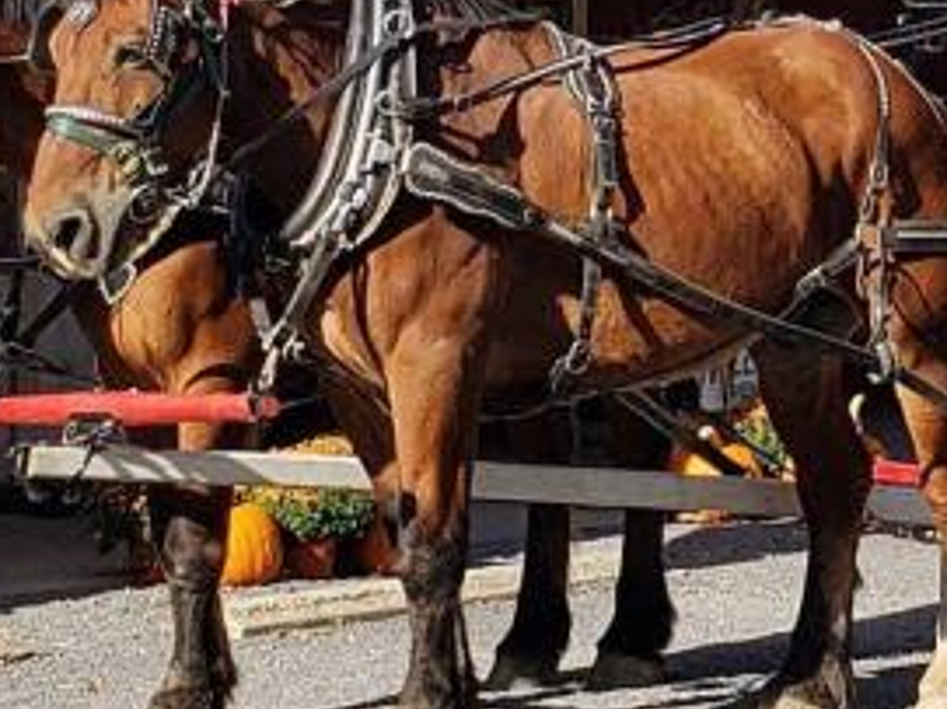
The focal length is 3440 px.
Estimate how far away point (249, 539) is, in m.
11.711
